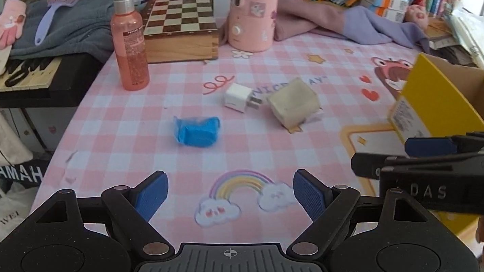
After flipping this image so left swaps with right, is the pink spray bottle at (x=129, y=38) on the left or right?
Right.
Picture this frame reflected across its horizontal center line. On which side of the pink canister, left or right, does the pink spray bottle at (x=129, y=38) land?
Left.
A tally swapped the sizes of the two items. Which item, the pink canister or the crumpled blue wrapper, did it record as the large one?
The crumpled blue wrapper.
